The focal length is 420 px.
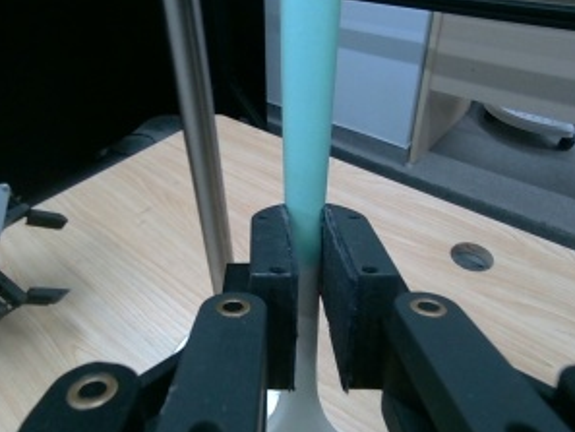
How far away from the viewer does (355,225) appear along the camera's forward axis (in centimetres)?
9.5

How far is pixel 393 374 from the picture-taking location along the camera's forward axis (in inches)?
2.96

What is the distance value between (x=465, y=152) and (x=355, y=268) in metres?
1.893

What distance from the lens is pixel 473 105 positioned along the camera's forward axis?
6.844 feet

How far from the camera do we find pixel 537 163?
171.7 cm

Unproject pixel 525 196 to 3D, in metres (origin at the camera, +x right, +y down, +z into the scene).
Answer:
(0.859, -0.070, 1.554)

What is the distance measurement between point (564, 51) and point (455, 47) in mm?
306

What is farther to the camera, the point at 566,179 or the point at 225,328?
the point at 566,179

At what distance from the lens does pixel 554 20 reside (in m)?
0.910

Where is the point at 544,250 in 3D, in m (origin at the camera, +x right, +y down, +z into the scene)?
(0.314, 0.043, 0.527)

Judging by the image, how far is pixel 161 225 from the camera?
0.583m

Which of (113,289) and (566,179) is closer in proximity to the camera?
(113,289)

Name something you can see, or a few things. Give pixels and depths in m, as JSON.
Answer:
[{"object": "teal handle", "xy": [308, 97], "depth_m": 0.083}]

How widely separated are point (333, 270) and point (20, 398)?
0.436 metres

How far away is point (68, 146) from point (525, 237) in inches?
58.11

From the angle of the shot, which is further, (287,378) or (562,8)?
(562,8)

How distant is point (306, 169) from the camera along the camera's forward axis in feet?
0.304

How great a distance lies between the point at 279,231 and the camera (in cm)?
9.2
